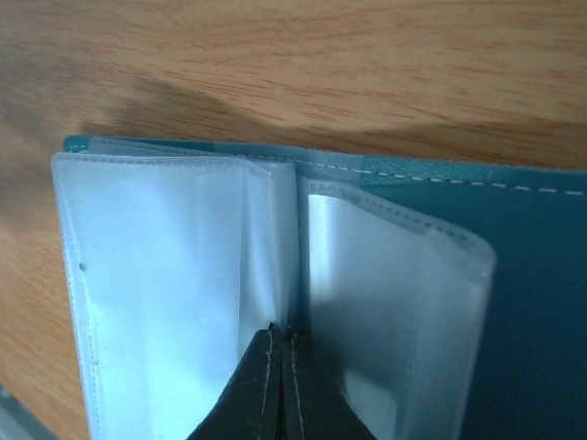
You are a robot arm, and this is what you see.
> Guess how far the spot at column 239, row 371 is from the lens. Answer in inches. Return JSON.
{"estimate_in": 2.8}
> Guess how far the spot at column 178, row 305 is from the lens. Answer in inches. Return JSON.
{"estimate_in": 3.9}
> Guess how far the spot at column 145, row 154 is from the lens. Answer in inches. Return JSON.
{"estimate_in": 4.2}
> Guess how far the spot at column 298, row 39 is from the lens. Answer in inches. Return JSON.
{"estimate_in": 3.3}
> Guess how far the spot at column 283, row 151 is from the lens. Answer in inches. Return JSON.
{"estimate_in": 3.5}
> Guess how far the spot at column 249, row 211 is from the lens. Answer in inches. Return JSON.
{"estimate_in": 3.4}
